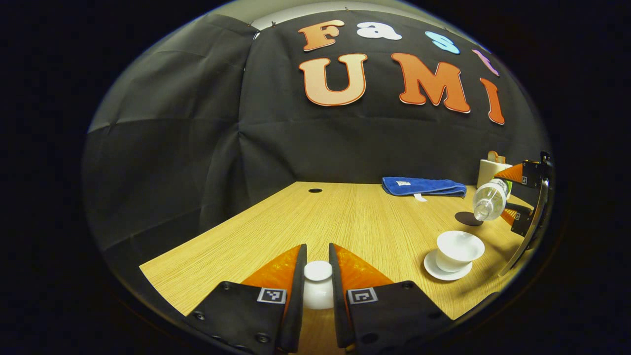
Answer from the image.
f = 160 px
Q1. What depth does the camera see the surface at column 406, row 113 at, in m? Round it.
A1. 0.51 meters

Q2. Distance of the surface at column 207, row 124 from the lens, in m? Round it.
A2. 0.47 meters

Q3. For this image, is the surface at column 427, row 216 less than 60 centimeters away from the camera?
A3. Yes

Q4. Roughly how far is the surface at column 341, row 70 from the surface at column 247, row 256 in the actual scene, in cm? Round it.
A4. 80 centimeters

